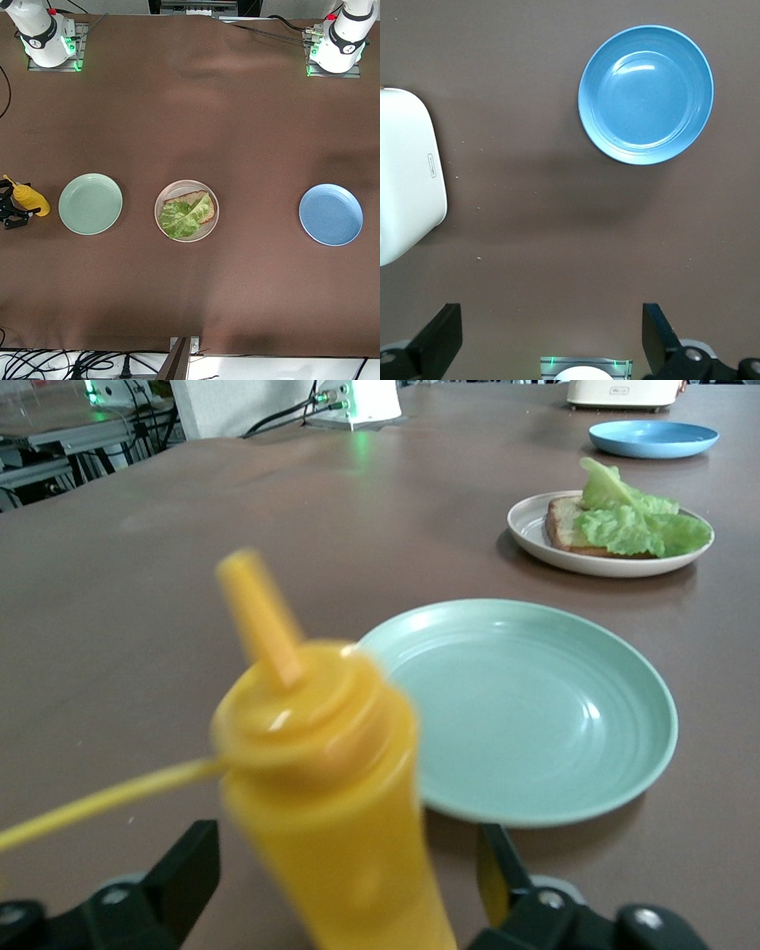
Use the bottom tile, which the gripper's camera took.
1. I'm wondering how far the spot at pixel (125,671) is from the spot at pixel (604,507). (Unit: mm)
476 millimetres.
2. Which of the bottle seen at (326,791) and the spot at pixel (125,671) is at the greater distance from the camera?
The spot at pixel (125,671).
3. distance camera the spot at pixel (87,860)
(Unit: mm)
229 millimetres.
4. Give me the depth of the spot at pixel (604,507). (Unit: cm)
47.3 centimetres.
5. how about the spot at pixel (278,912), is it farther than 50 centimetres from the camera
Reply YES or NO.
NO.
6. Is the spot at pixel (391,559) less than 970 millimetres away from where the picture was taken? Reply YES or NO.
YES.
